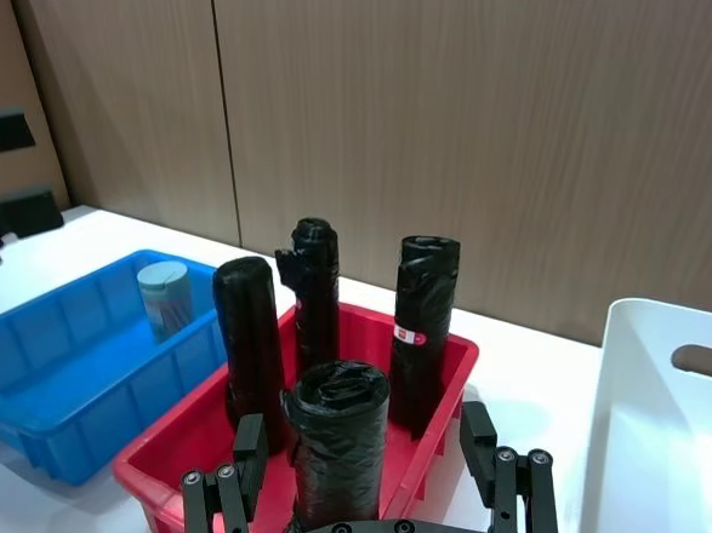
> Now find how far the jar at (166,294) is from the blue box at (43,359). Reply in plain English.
The real-world distance between the blue box at (43,359) and the jar at (166,294) is approximately 13.9 cm.
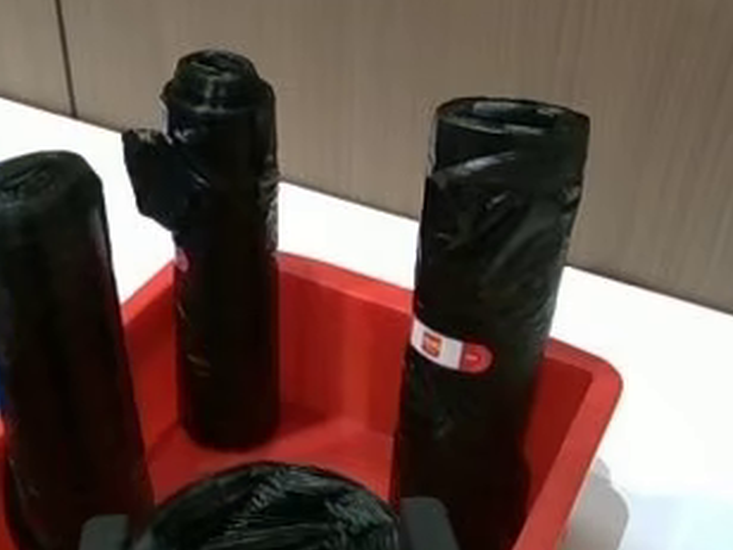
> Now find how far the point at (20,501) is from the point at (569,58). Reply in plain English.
The real-world distance between the point at (569,58) and the point at (20,501) is approximately 32.0 cm.
